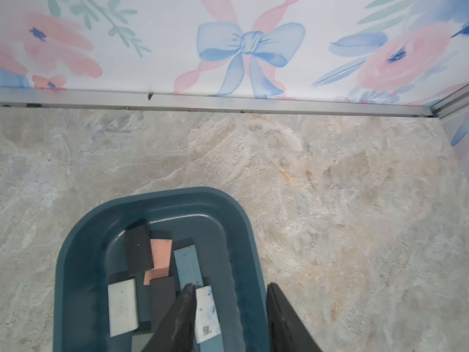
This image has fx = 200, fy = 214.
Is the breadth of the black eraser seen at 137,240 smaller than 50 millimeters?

Yes.

